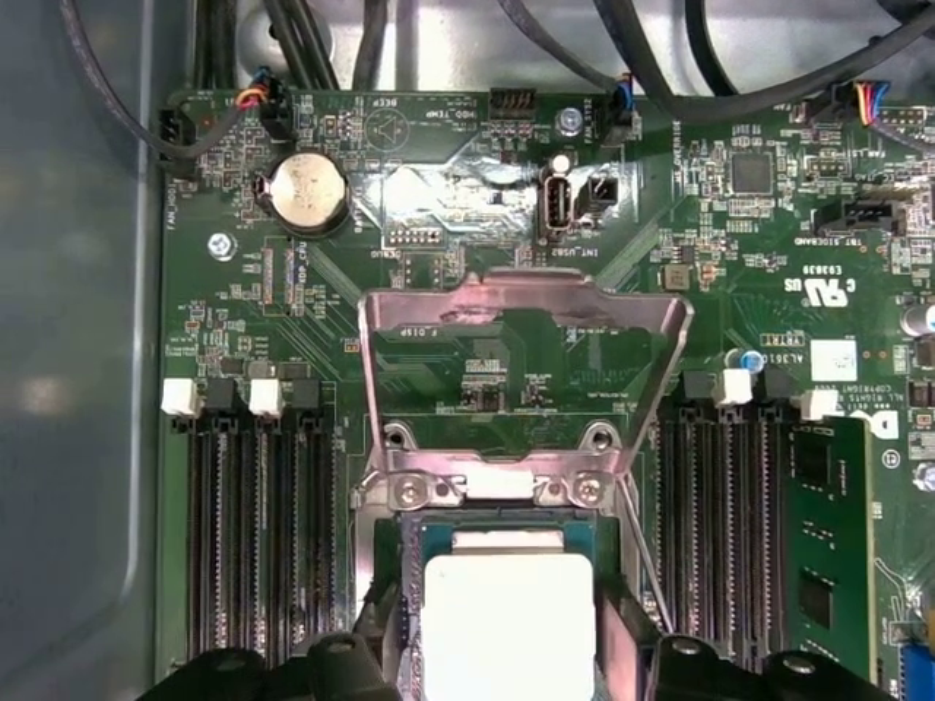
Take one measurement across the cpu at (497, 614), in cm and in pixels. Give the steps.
True size ≈ 4.3 cm
Edge pixels: (421, 614), (595, 614)
Size in the image = 595 − 421 = 174 px
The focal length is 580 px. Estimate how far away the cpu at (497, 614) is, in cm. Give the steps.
Depth = focal length × true size / size in the image = 580 × 4.3 / 174 = 14.3 cm
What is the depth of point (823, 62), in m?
0.178
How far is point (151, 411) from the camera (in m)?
0.151
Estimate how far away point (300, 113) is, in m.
0.159
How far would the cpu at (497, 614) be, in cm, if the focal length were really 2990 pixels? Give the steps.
Depth = focal length × true size / size in the image = 2990 × 4.3 / 174 = 73.9 cm
